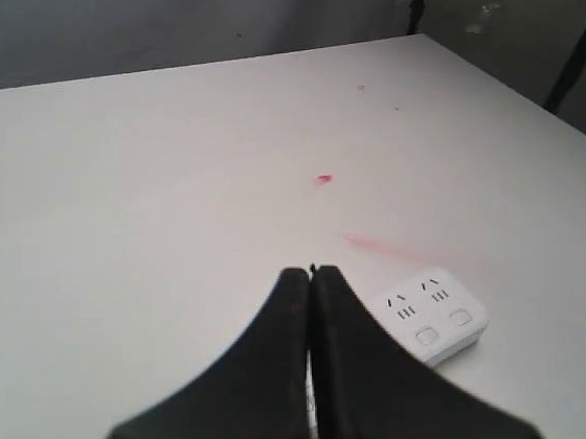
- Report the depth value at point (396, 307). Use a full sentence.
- The range from the camera to point (396, 307) is 425 millimeters.
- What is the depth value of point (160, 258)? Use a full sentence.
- The camera sees point (160, 258) at a depth of 468 millimeters.
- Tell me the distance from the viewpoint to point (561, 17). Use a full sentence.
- Point (561, 17) sits 1235 millimeters from the camera.
